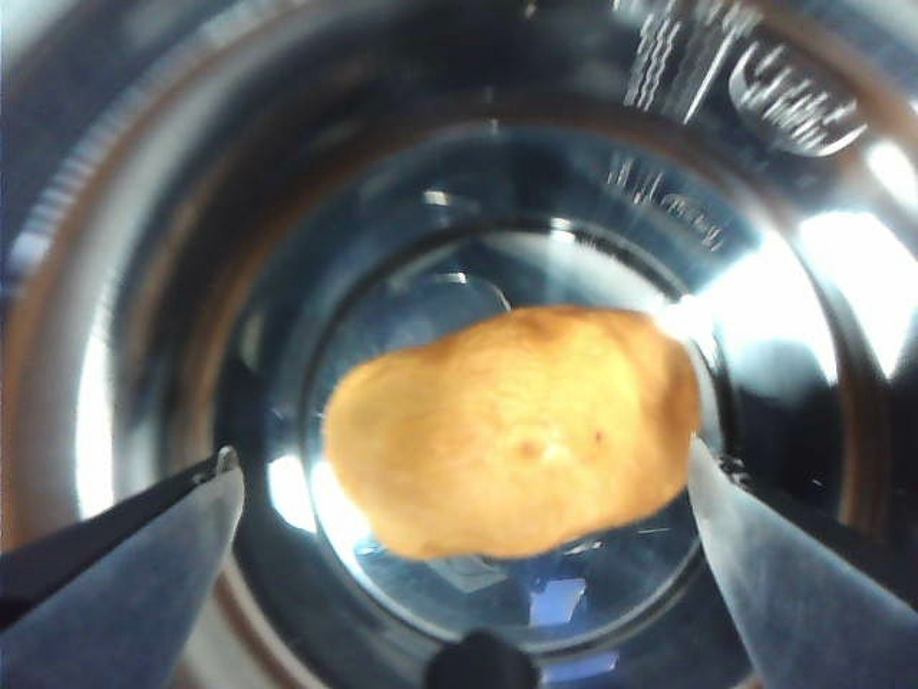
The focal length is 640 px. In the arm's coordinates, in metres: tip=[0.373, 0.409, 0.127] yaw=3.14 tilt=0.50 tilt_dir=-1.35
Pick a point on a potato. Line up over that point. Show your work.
Potato: pixel (515, 429)
Going straight down, the gripper lands at: (473, 464)
Gap right in the image ≈ 0.009 m
Gap up in the image ≈ 0.007 m
Image right, in the arm's axes = (cos(yaw), sin(yaw)) = (cos(3.14), sin(3.14)) = (-1.000, 0.002)
Image up, in the arm's axes = (-sin(yaw), cos(yaw)) = (-0.002, -1.000)
Move = gap right × image right + gap up × image up = 0.009 × (-1.000, 0.002) + 0.007 × (-0.002, -1.000) = (-0.009, -0.007) m
Goal = tip + move = (0.373, 0.409) + (-0.009, -0.007) = (0.364, 0.402) m
Length of the move = √((-0.009)² + (-0.007)²) = 0.011 m
Already lined up (within 0.02 m)? 0.011 < 0.02, so yes
